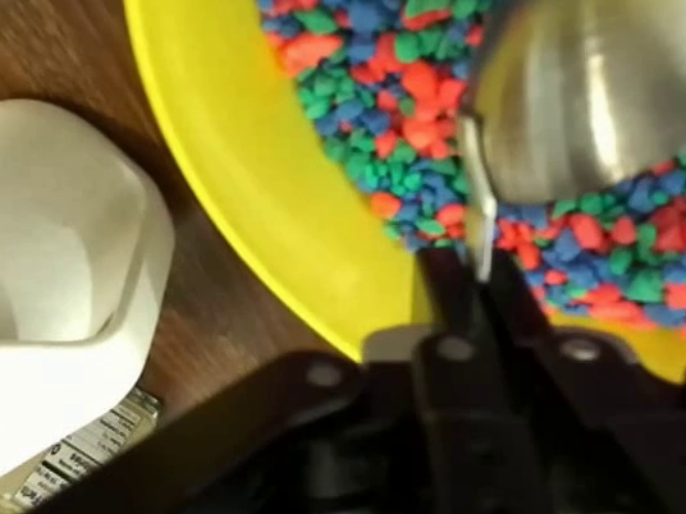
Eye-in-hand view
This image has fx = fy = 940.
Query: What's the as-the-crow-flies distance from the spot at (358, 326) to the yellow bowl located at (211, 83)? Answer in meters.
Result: 0.064 m
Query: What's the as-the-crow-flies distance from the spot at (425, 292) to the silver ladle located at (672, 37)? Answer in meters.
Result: 0.055 m
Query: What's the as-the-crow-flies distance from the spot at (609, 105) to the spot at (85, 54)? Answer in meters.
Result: 0.193 m
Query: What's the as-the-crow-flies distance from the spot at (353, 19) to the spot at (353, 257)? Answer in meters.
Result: 0.057 m
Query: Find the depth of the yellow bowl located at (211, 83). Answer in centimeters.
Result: 18.8 cm
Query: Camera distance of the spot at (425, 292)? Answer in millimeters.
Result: 157 mm
